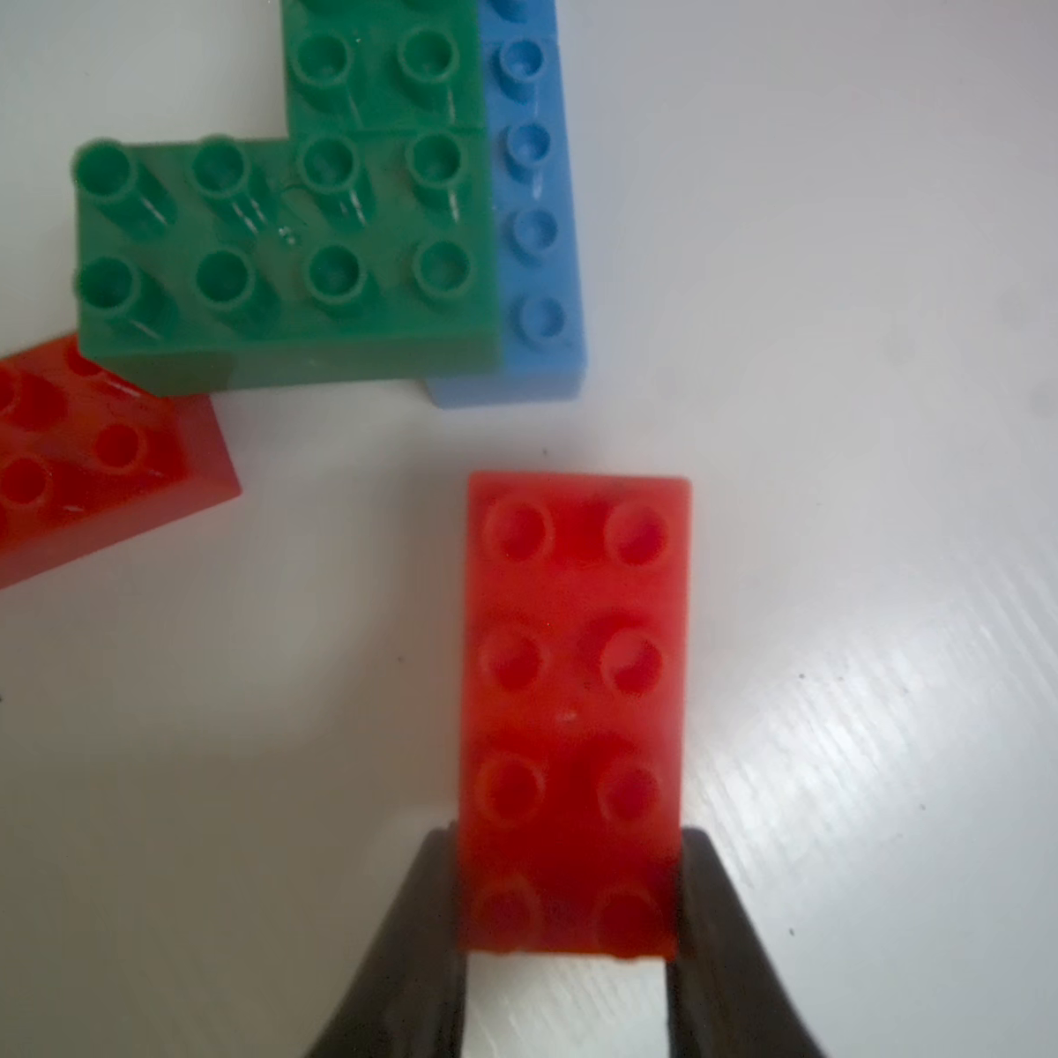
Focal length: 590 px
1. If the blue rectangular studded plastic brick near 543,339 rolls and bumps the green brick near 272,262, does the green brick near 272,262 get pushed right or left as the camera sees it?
Left.
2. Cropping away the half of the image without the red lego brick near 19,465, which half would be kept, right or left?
Left.
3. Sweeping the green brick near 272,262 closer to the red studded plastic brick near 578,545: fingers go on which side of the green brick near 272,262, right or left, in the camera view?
Left.
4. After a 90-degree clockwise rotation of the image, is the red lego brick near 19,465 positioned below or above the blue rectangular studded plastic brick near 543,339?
Above.
